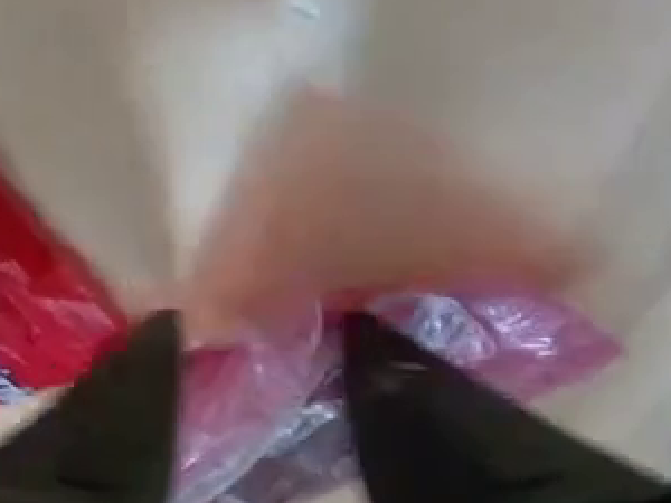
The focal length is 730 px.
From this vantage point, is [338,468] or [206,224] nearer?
[206,224]

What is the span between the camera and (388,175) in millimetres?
102

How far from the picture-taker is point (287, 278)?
11.4 centimetres

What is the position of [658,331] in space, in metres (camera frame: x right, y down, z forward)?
(0.054, 0.013, 0.135)

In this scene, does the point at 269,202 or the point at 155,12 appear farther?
the point at 269,202

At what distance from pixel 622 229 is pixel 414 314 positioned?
0.108 feet

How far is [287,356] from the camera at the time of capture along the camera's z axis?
120mm

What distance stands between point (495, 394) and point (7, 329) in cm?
7.4

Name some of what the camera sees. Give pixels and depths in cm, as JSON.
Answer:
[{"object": "pink candy packet", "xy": [522, 338], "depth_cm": 12.9}]

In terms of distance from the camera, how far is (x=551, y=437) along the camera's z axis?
7.4cm

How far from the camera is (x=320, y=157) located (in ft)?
0.322

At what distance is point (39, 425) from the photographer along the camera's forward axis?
0.215 ft

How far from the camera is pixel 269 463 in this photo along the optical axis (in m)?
0.137

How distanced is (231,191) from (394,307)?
35 millimetres

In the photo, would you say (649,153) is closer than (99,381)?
No

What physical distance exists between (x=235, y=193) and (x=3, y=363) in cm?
5.1

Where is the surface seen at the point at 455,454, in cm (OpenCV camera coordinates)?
(1.1, 1.9, 7.0)

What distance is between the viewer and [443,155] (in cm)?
10.1
